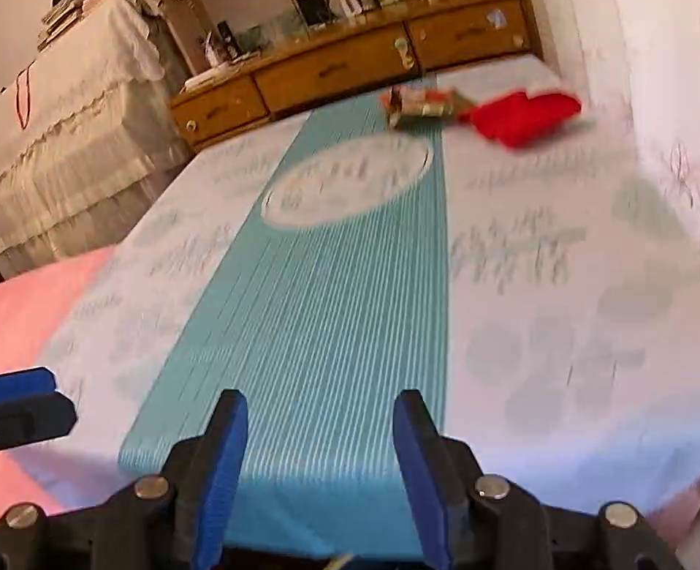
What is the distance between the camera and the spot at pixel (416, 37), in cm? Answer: 110.3 cm
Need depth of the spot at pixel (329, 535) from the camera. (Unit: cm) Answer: 27.7 cm
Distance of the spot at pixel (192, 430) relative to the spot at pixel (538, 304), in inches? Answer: 9.5 in
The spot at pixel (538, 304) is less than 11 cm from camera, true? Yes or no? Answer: no
